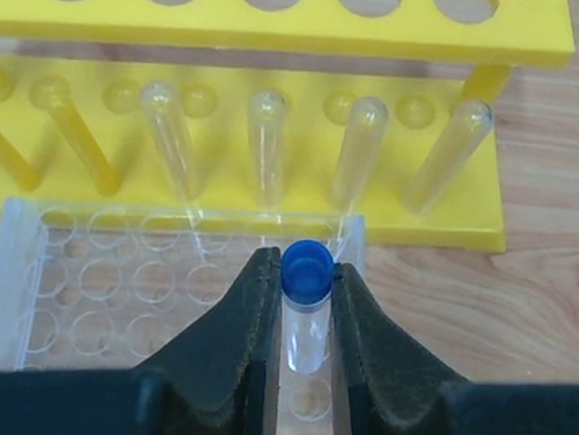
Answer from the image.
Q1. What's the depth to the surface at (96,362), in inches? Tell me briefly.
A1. From the lens, the surface at (96,362) is about 9.7 in away.

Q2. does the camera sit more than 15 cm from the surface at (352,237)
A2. Yes

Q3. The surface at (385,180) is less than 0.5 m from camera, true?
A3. Yes

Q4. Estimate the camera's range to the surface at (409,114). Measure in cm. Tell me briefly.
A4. Seen from the camera, the surface at (409,114) lies at a depth of 27.5 cm.

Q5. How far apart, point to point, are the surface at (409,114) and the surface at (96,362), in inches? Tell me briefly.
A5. Measured point to point, the surface at (409,114) and the surface at (96,362) are 6.5 in apart.

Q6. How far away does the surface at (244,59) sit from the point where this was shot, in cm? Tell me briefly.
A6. In camera coordinates, the surface at (244,59) has a depth of 29.8 cm.

